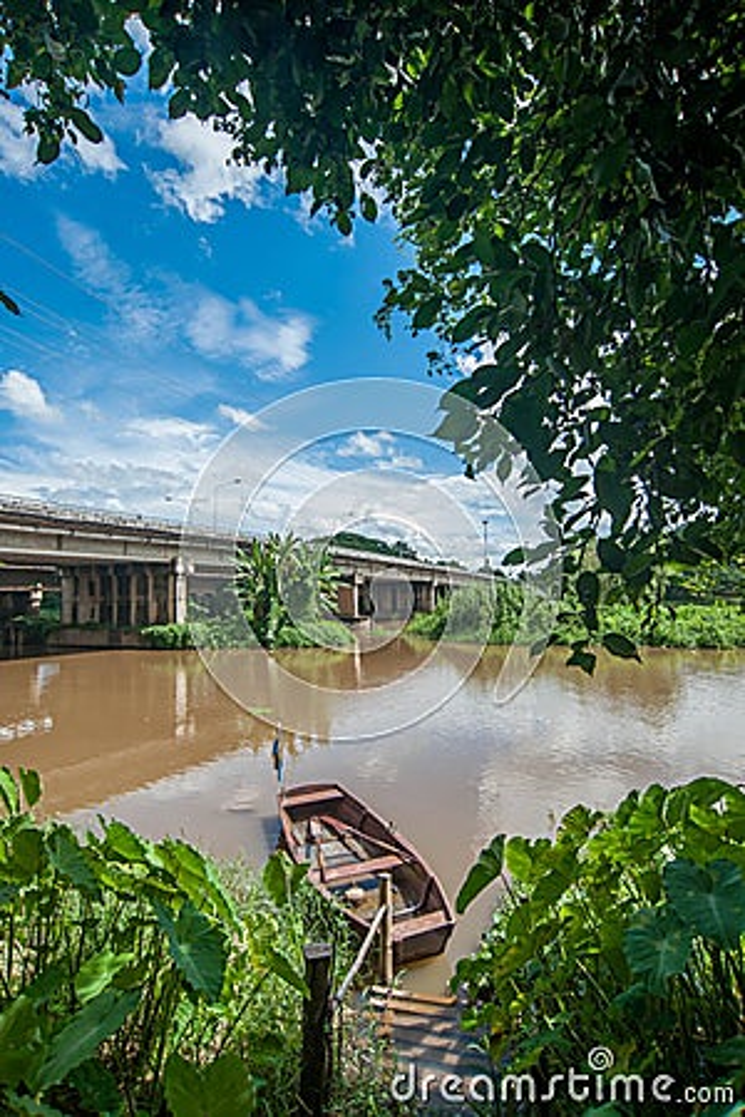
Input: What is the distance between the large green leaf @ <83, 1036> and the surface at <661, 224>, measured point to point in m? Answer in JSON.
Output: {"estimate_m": 3.32}
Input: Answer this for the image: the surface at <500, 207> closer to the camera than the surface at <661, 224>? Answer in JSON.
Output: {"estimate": false}
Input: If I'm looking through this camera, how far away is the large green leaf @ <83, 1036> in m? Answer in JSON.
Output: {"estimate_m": 2.58}
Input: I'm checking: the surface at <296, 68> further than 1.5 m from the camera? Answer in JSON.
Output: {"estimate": true}
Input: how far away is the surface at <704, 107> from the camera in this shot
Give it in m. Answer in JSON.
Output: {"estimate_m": 2.62}
